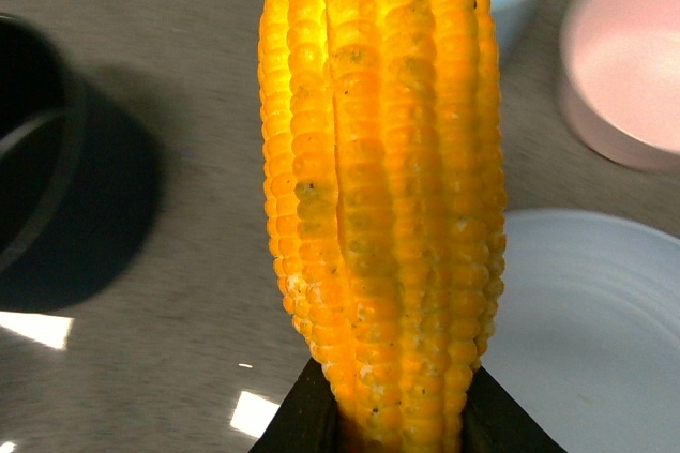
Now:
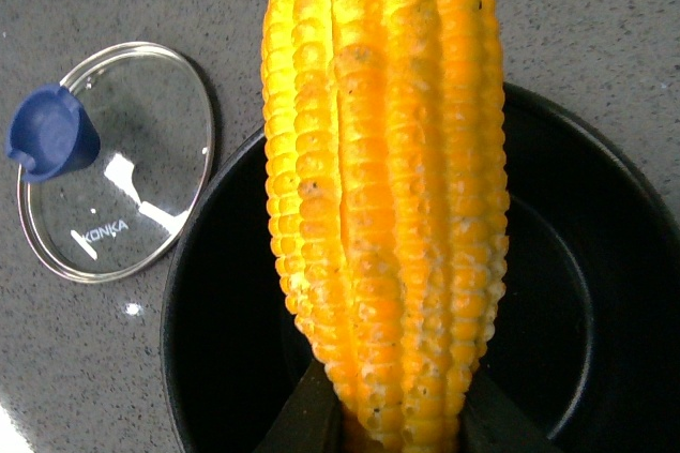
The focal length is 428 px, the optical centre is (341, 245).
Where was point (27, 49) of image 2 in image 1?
out of view
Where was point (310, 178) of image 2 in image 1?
moved
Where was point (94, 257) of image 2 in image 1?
out of view
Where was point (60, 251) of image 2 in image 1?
out of view
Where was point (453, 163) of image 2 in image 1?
moved
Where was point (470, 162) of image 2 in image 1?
moved
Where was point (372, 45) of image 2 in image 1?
moved
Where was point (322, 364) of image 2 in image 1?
on the gripper
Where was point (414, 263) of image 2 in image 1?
moved
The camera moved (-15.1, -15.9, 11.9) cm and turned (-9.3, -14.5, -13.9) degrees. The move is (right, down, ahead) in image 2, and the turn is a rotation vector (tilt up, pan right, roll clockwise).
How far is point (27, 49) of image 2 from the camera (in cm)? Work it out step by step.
Same point in image 1: out of view, so can't triangulate
Estimated depth ≈ 36.7 cm
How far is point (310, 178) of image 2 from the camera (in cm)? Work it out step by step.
Same point in image 1: it moved, so can't triangulate
Estimated depth ≈ 7.6 cm
